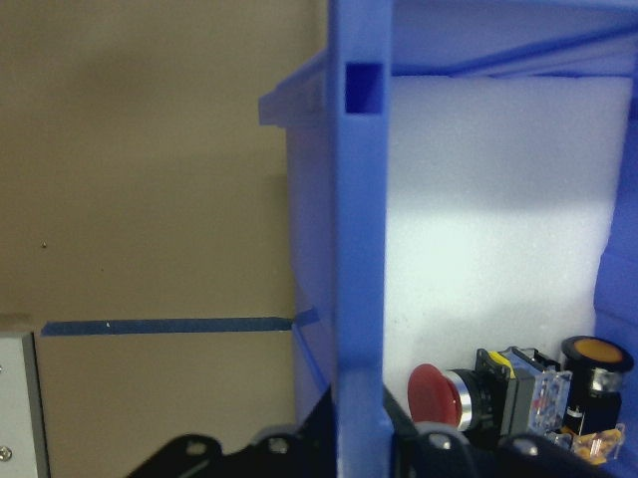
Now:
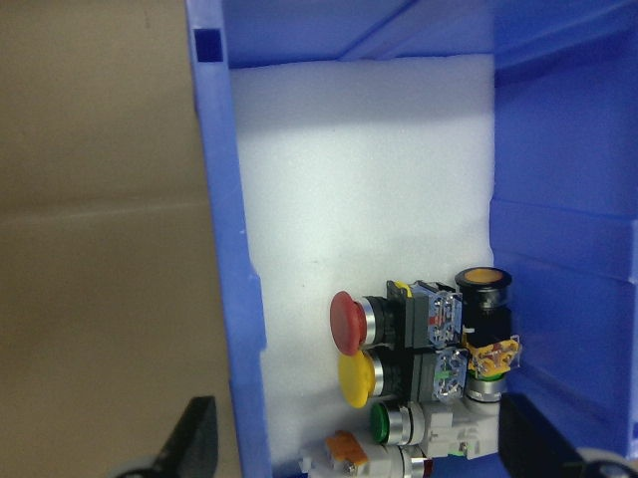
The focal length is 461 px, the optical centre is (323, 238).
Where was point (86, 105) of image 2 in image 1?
out of view
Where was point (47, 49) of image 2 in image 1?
out of view
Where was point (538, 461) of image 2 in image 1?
on the gripper
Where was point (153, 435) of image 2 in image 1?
[185, 192]
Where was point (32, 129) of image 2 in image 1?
out of view
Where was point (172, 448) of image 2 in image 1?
on the gripper
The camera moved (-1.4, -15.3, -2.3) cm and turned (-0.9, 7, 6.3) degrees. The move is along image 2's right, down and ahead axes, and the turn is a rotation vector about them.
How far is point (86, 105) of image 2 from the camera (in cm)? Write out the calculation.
Match in image 1: out of view, so can't triangulate
Depth by eye ≈ 26.3 cm
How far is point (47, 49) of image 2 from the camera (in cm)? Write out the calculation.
Match in image 1: out of view, so can't triangulate
Depth by eye ≈ 25.4 cm
